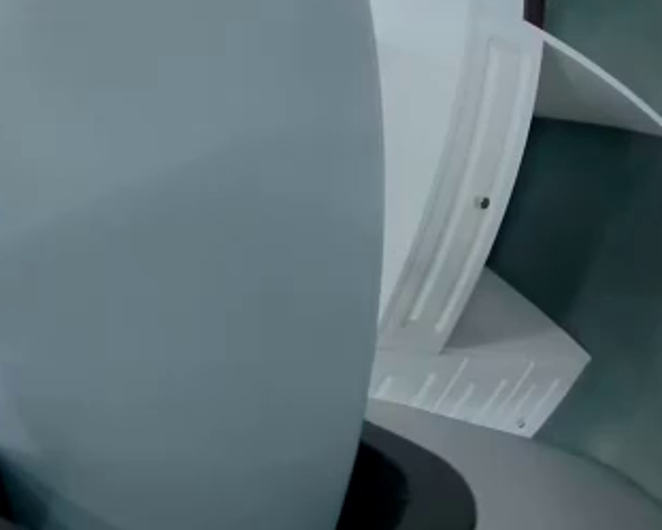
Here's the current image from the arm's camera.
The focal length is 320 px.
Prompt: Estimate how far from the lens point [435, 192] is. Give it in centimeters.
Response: Approx. 57.2 centimeters

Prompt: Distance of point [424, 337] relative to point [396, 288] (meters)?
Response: Approx. 0.142 meters

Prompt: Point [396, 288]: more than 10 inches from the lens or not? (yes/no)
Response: Yes

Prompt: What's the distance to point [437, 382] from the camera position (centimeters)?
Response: Approx. 78.0 centimeters

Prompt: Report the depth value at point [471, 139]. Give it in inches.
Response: Approx. 21.7 inches

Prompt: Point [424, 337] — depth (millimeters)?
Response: Approx. 696 millimeters

